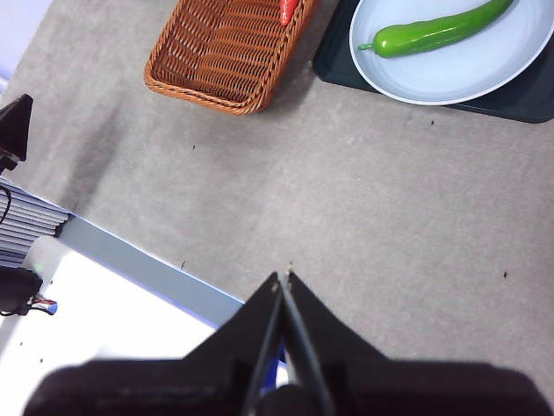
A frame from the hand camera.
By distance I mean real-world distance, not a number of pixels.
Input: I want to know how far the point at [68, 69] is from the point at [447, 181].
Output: 64.6 cm.
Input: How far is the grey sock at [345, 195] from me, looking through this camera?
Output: I don't see the grey sock anywhere in the frame.
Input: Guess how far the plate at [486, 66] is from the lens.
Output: 39.7 cm.
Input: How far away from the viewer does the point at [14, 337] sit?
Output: 58.5 cm.
